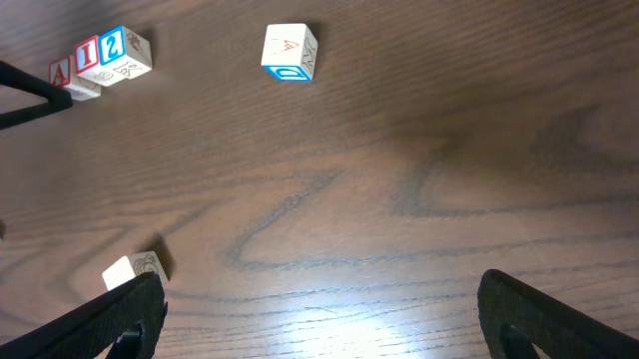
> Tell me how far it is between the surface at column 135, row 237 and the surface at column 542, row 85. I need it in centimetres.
33.3
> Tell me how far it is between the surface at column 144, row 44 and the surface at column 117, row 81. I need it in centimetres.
4.6
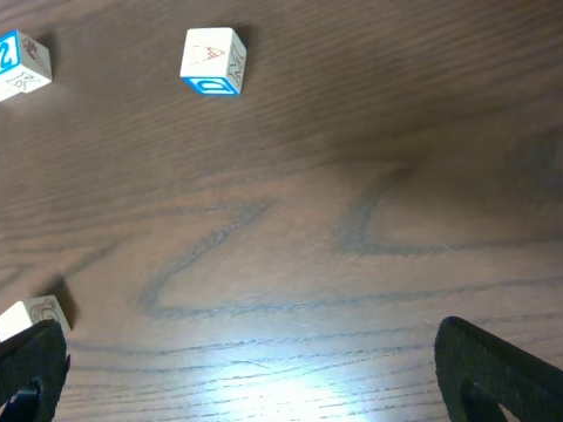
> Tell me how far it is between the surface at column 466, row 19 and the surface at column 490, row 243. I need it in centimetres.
12.3
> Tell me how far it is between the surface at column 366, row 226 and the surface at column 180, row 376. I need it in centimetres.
14.9
